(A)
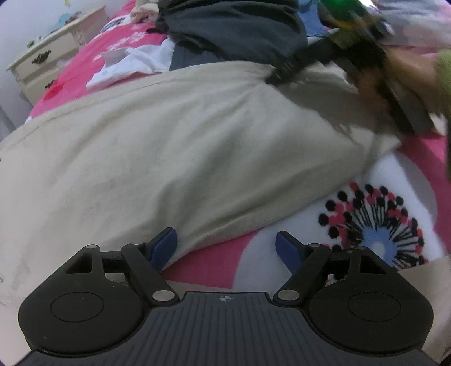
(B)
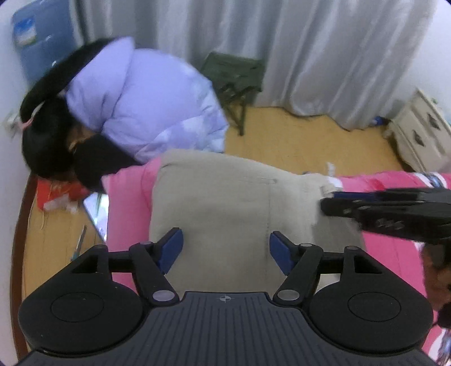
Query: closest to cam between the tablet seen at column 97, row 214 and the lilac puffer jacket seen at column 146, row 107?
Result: lilac puffer jacket
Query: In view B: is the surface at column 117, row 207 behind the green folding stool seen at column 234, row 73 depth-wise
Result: No
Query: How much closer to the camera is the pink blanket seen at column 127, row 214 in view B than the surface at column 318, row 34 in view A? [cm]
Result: 6.7
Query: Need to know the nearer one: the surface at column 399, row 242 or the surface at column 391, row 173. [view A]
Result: surface at column 399, row 242
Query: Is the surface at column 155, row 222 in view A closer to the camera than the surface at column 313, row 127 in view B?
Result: Yes
